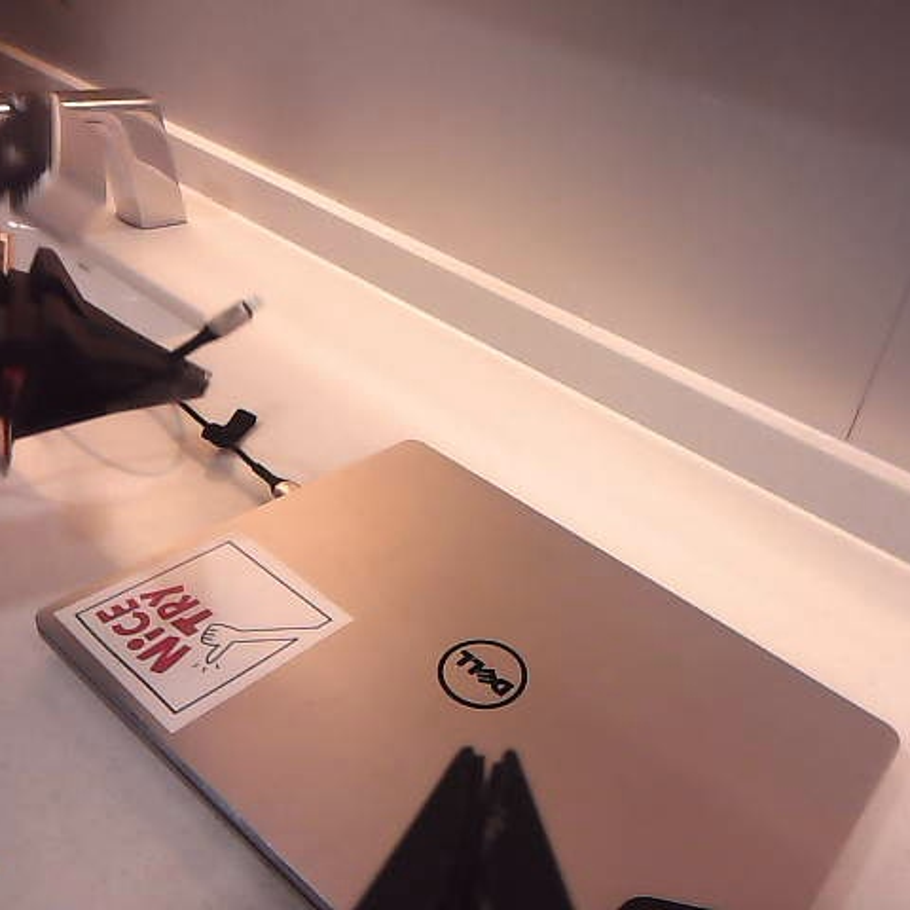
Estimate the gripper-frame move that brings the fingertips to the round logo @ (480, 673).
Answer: Left 1.4 inches, down 8.0 inches and forward 8.4 inches.
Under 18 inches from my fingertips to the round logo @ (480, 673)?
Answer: Yes.
